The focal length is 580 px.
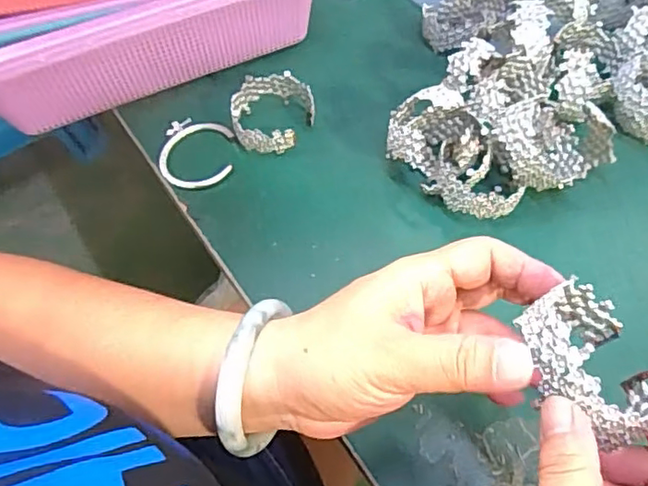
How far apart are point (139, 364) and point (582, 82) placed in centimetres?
33.9

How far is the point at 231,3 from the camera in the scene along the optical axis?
0.43 metres

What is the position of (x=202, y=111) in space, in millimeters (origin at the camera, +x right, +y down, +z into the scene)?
(-95, -104, 469)

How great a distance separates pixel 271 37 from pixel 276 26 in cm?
1.3

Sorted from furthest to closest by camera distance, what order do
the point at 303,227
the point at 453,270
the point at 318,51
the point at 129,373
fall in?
the point at 318,51, the point at 303,227, the point at 129,373, the point at 453,270

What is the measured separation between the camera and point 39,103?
0.44m

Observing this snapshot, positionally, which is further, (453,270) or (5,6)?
(5,6)

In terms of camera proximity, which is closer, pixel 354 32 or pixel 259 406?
pixel 259 406

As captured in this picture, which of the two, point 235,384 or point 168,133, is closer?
point 235,384

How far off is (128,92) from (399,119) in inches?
8.72

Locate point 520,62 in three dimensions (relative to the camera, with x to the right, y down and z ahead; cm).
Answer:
(14.3, -13.2, 40.3)

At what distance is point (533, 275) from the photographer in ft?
0.81

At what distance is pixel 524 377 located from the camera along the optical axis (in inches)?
7.91

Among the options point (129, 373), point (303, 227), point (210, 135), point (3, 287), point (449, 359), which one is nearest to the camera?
point (449, 359)

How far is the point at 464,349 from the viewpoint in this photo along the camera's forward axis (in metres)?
0.21

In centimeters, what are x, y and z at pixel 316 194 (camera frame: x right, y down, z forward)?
(-0.5, -3.6, 42.4)

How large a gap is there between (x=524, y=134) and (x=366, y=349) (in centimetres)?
20.1

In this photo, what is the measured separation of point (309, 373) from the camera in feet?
0.74

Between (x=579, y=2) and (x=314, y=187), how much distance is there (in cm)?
26.6

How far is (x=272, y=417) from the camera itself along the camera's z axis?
252 millimetres

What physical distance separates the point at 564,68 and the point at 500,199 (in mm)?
118

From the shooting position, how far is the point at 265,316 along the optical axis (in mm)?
257

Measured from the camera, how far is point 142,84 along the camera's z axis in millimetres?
473
